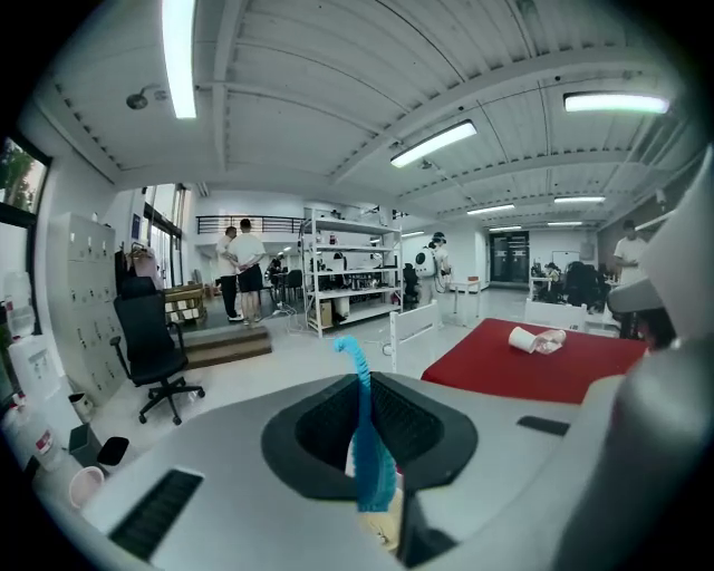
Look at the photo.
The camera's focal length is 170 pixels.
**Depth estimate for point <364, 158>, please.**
209.4 centimetres

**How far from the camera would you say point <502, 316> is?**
290.3 centimetres

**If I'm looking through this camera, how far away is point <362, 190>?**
334.1 centimetres

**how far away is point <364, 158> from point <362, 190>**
127.2 centimetres

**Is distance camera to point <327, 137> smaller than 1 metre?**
no

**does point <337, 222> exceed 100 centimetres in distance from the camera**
yes

